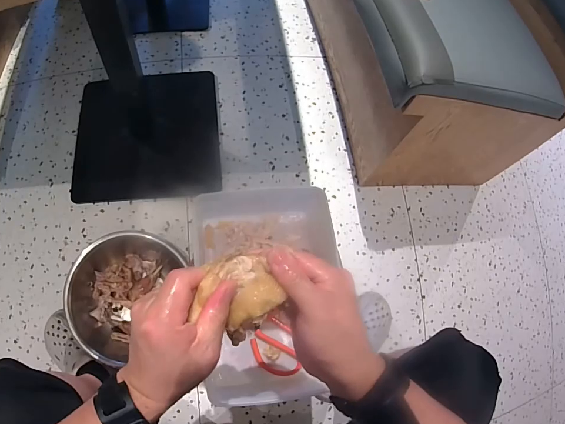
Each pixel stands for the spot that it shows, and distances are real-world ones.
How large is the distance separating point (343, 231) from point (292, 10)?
776 millimetres

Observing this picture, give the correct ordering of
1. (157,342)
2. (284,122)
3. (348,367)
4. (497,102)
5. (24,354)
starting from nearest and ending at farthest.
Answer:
(157,342), (348,367), (497,102), (24,354), (284,122)

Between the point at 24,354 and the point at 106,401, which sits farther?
the point at 24,354

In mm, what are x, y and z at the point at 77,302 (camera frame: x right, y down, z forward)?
(-452, 205, 697)

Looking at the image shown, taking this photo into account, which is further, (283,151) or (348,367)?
(283,151)

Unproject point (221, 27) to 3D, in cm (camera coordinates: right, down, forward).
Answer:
(-17.2, -59.4, 104.4)

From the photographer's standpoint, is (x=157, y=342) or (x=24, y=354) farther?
(x=24, y=354)

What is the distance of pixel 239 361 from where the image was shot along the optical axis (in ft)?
1.711

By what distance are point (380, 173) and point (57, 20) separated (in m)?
1.180

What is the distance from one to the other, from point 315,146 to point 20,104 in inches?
34.95

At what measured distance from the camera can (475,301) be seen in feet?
2.997

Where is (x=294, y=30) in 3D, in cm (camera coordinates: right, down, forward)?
(6.0, -59.3, 108.5)

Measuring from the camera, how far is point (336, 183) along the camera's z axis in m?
0.942

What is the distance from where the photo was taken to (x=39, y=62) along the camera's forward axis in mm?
906

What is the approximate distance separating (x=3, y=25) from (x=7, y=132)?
0.407 metres

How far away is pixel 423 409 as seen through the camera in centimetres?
28.5

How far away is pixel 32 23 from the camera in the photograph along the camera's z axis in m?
0.944

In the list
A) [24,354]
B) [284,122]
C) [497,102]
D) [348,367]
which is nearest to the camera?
[348,367]

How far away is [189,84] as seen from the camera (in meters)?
0.956

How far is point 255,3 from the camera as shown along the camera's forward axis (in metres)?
1.102

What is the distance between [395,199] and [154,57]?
0.809 metres

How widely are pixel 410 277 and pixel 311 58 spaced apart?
2.297ft

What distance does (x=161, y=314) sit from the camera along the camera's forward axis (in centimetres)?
25.1
